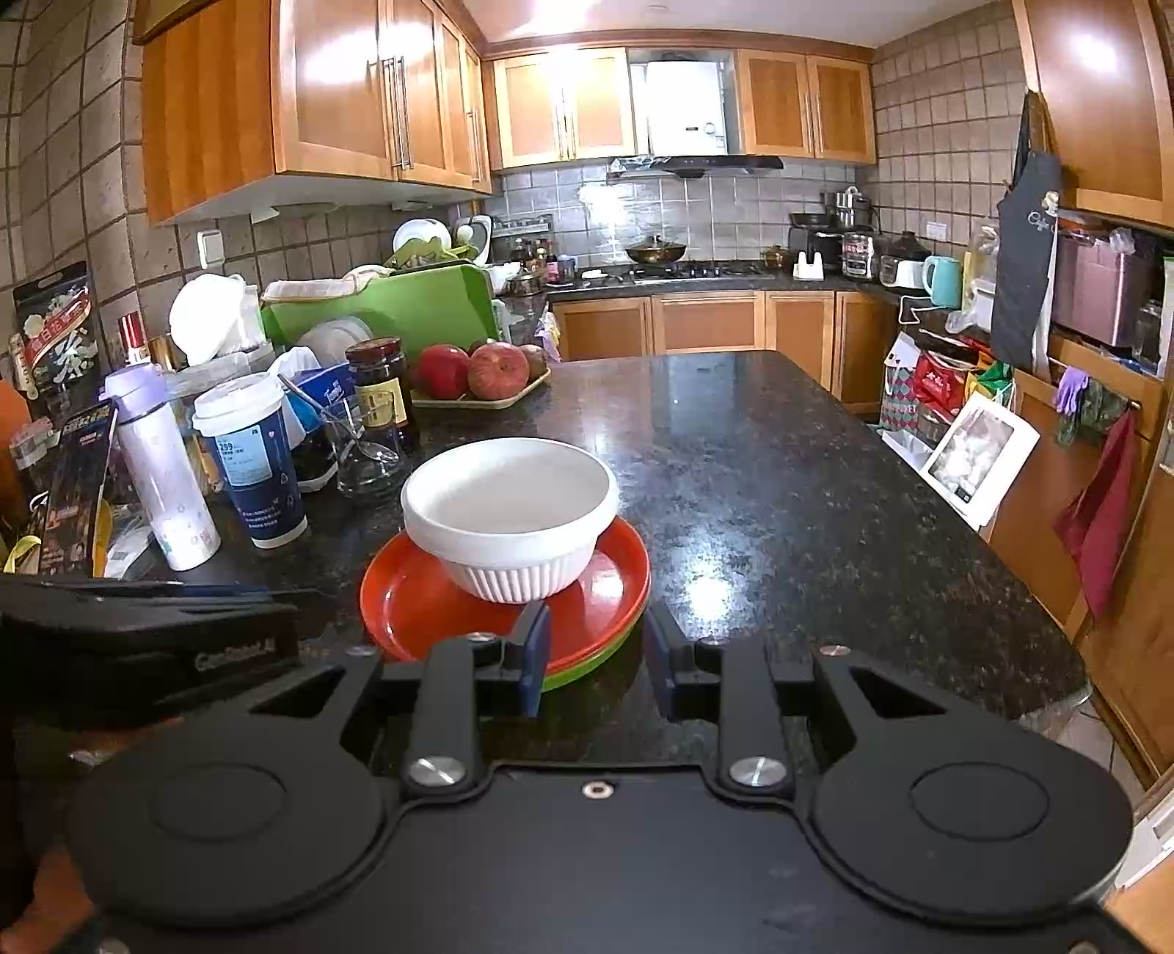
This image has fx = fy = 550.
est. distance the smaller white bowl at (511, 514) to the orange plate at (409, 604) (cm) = 10
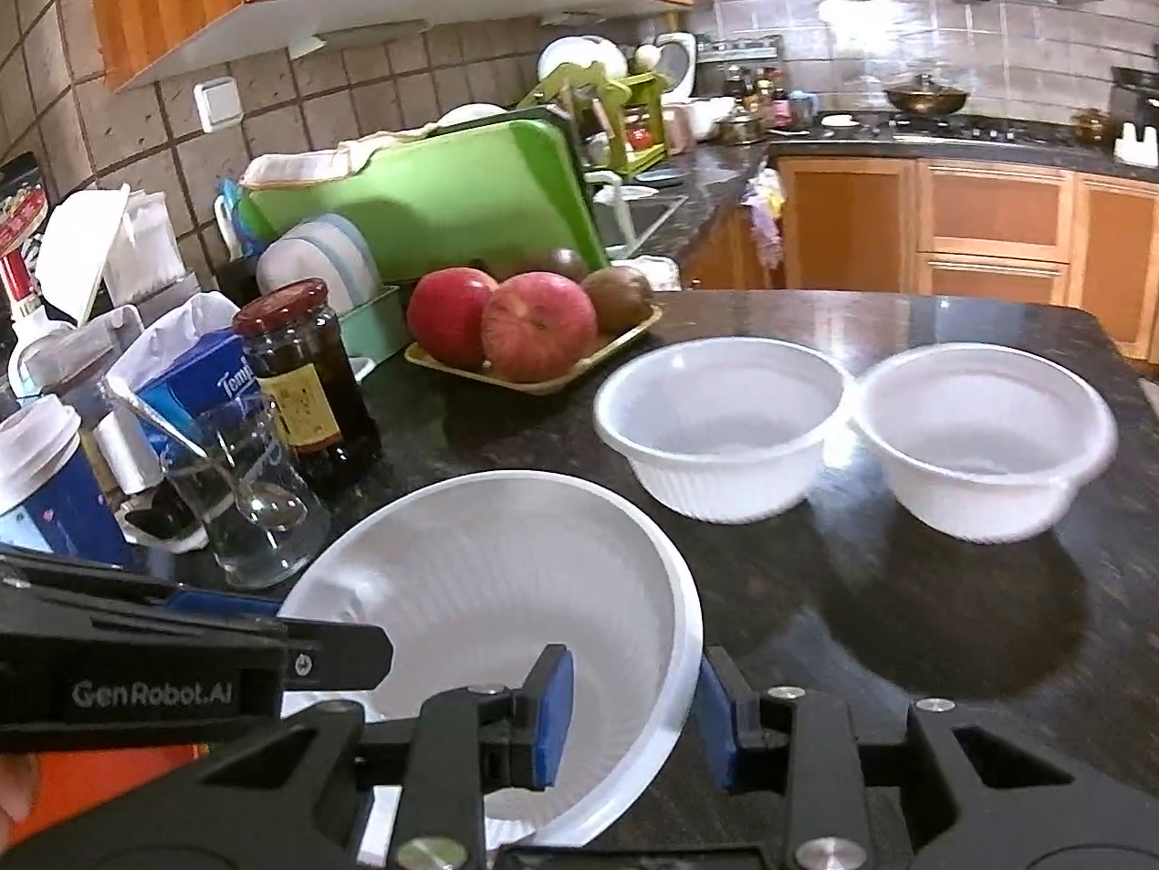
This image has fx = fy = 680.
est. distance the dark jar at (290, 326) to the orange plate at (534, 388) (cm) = 18
